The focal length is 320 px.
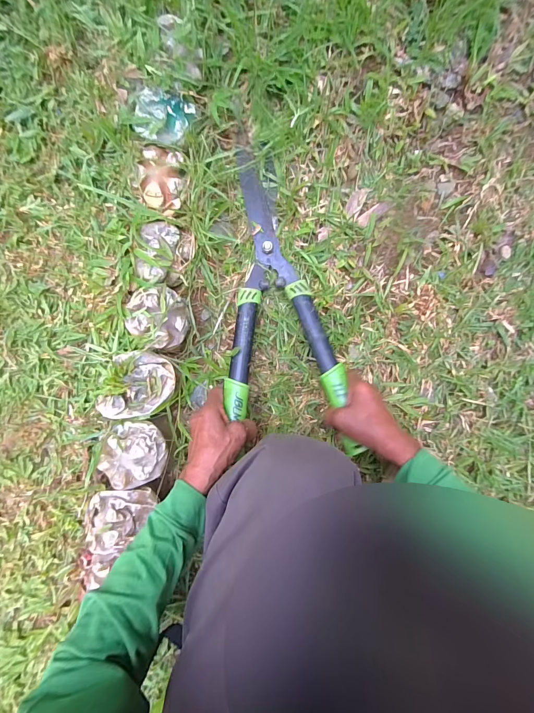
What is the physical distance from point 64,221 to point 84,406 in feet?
0.894

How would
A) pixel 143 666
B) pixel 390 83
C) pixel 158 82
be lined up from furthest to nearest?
pixel 390 83
pixel 158 82
pixel 143 666

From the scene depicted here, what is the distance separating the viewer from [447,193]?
496mm

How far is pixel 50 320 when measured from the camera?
469 mm

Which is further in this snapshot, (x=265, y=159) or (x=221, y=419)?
(x=265, y=159)

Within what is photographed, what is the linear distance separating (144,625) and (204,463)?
0.162m

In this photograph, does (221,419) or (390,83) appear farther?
(390,83)

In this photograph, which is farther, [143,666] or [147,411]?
[147,411]

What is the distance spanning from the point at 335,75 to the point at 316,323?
0.385m

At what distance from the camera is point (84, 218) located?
0.465 meters

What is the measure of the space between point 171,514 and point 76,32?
680 millimetres

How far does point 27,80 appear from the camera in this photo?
47.0 cm

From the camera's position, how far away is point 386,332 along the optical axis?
1.659ft

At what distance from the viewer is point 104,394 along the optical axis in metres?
0.438

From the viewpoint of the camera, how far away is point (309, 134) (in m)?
0.499

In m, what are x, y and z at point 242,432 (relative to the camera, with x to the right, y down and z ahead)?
(-0.032, 0.100, 0.421)

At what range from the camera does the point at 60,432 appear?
469mm

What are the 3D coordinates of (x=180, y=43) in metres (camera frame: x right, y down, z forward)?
(-0.121, -0.437, 0.445)

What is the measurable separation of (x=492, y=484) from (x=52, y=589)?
68.8cm

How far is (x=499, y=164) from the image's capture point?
1.582ft

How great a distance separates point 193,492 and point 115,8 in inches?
26.34

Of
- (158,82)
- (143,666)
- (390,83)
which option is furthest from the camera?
(390,83)

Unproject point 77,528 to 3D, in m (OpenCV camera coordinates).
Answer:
(-0.267, 0.242, 0.448)
